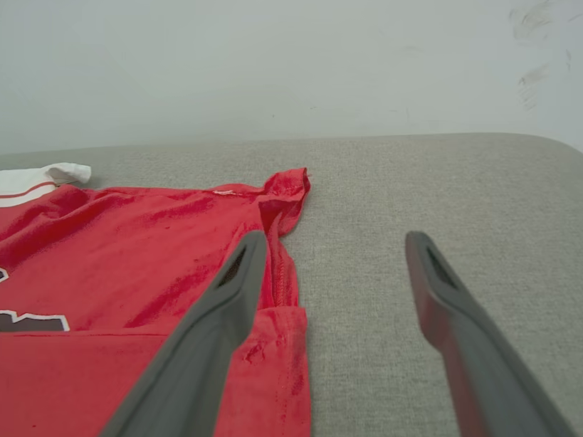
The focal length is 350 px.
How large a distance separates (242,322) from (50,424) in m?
0.175

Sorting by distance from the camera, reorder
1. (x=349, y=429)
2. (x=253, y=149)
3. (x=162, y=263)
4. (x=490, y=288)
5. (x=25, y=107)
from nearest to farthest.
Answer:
(x=349, y=429), (x=490, y=288), (x=162, y=263), (x=253, y=149), (x=25, y=107)

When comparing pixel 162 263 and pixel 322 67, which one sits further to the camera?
pixel 322 67

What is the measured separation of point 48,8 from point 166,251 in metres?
0.530

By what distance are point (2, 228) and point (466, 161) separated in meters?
0.438

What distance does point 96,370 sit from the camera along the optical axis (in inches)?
8.07

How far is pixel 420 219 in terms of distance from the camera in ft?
0.920

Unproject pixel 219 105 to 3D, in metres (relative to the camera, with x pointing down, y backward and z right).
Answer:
(-0.196, -0.621, -0.124)

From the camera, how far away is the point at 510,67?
52.6 centimetres

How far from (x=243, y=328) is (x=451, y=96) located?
60.4 centimetres

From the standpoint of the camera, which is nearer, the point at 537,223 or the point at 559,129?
the point at 537,223

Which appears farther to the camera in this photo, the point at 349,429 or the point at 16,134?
the point at 16,134

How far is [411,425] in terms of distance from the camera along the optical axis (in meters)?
0.165

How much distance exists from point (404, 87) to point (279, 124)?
225 millimetres

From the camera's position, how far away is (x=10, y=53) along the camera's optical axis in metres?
0.610

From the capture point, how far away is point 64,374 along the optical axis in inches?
8.12

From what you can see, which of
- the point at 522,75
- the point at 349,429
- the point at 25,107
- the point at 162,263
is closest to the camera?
the point at 349,429

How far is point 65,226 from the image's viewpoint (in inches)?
12.10

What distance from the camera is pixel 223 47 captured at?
565 millimetres

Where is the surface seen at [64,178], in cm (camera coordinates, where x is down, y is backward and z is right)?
(-4.0, -37.7, -23.1)

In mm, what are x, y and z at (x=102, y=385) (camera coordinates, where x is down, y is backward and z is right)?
(92, -198, -103)

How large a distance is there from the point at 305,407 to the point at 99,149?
0.453 metres

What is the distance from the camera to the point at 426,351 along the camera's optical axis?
7.52 inches
